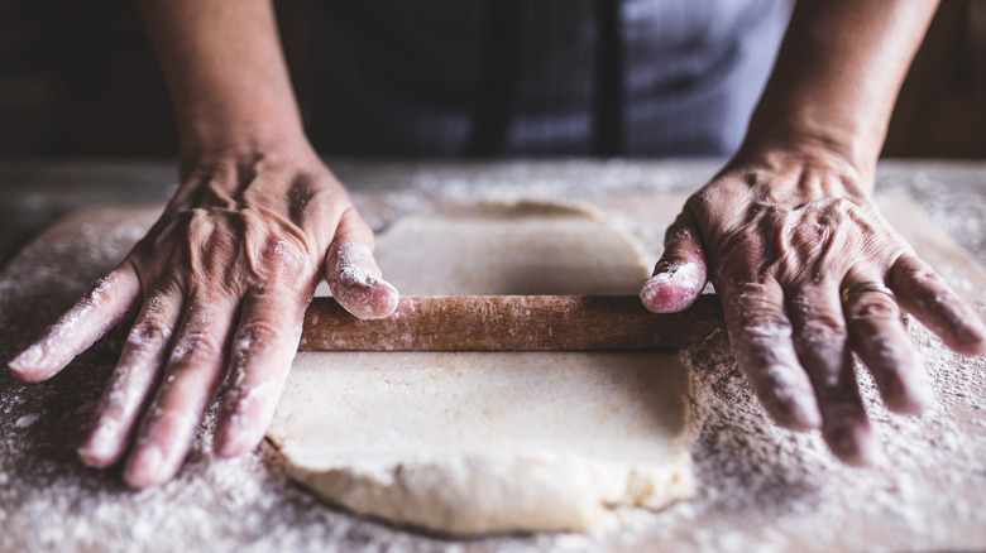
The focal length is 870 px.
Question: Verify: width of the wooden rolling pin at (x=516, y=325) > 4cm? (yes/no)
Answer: No

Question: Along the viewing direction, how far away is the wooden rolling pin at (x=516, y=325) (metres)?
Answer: 0.461m

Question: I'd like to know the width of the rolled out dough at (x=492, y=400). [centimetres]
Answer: 20.3cm

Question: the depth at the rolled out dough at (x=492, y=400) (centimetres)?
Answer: 43.3cm

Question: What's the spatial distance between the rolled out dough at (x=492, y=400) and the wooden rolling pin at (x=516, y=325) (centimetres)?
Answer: 4.7cm

